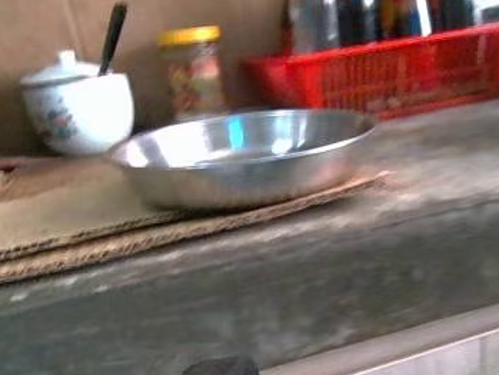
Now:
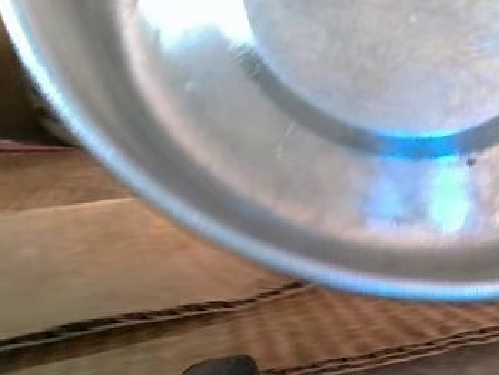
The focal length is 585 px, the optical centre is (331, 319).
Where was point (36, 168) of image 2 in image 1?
[52, 171]
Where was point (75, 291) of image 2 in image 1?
[123, 210]
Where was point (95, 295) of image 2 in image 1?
[135, 209]
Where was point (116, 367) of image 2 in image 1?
[156, 230]
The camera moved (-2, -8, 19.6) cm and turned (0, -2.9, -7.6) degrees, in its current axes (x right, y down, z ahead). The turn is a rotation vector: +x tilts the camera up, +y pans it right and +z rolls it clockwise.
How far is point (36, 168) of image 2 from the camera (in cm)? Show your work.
In image 1: (52, 171)
Lens distortion: small
With the camera's turn undone = (52, 171) rotated by (0, 2.9, 7.6) degrees = (109, 141)
Shift in x = 109 − 36 = 73 px
Pixels from centre = 109 − 331 = -222 px
Depth = (focal length × move right − pixels from centre × move ahead) / shift = (585 × (-2) − (-222) × 19.6) / 73 = (-1170 − (-4351.2)) / 73 = 3181.2 / 73 = 43.6 cm
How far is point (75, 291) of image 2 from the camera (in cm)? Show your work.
In image 1: (123, 210)
Lens distortion: small
With the camera's turn undone = (123, 210) rotated by (0, 2.9, 7.6) degrees = (172, 188)
Shift in y = 188 − 291 = -103 px
Pixels from centre = 188 − 319 = -131 px
Depth = (focal length × move down − pixels from centre × move ahead) / shift = (585 × (-8) − (-131) × 19.6) / (-103) = (-4680 − (-2567.6)) / (-103) = -2112.4 / (-103) = 20.5 cm
